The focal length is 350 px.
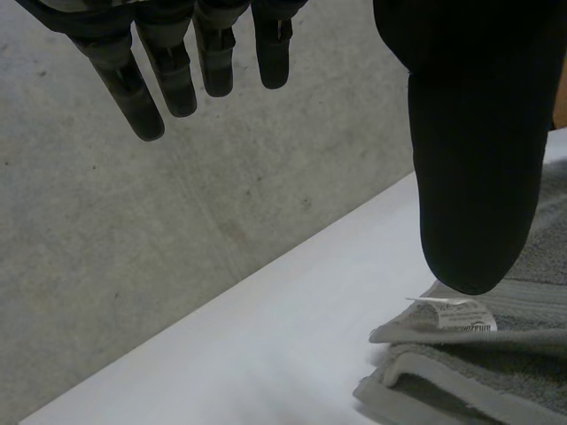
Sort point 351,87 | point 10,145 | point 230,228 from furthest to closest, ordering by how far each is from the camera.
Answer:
point 351,87, point 230,228, point 10,145

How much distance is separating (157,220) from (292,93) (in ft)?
1.33

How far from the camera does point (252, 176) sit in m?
0.73

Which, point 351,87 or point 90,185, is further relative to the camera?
point 351,87

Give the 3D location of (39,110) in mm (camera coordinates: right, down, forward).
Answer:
(-409, -176, 574)

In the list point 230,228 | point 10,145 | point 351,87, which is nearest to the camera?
point 10,145

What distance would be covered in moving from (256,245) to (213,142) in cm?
23.0

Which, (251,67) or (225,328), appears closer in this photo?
(225,328)

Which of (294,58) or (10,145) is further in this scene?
(294,58)

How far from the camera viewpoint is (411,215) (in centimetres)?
68.6

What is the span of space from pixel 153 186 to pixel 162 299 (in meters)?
0.21

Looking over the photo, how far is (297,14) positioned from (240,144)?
1.121ft

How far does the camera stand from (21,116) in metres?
0.56

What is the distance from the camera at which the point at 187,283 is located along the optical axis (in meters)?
0.67

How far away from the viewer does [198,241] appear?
0.68 meters

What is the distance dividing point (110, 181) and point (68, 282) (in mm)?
186

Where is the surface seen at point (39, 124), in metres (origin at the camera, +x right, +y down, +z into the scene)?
(-0.408, -0.152, 0.574)

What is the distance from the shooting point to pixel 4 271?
55.1 centimetres

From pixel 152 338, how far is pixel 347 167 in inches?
22.06

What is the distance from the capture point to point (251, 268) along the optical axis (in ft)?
2.38

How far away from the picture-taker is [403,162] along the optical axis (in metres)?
0.92

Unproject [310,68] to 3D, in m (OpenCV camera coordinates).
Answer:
(0.060, -0.341, 0.803)

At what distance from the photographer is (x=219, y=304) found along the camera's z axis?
66.0 centimetres
